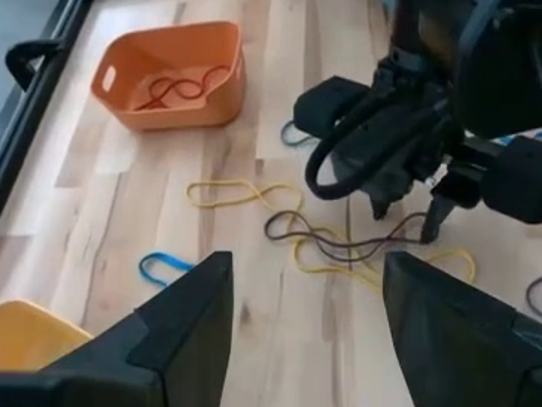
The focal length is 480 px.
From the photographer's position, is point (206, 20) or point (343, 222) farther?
point (206, 20)

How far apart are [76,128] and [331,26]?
0.314m

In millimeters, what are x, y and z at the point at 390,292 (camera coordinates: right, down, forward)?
(25, 19, 102)

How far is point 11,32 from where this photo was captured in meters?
2.363

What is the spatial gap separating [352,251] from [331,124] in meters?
0.107

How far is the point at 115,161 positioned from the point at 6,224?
126 mm

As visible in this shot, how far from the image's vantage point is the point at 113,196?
18.87 inches

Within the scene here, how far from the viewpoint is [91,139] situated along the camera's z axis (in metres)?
0.531

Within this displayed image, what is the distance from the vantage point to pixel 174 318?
0.073 metres

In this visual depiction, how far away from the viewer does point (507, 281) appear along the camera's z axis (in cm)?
35.3

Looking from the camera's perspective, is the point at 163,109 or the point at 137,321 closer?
the point at 137,321

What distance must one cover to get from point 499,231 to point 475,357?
1.105 feet

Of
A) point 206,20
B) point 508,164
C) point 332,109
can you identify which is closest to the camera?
point 508,164

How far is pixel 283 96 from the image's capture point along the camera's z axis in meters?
0.500

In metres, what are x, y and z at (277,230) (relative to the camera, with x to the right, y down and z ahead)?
(0.006, 0.023, 0.417)

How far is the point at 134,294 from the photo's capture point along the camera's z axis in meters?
0.415

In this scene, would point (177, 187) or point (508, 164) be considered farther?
point (177, 187)

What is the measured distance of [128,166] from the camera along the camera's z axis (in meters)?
0.496

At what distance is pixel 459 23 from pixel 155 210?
1.076ft

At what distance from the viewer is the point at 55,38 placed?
0.627 m

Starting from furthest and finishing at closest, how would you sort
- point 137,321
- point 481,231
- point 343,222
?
point 343,222 → point 481,231 → point 137,321

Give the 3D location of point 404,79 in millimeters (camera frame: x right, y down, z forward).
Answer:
(80, -75, 290)

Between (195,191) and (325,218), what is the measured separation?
129mm
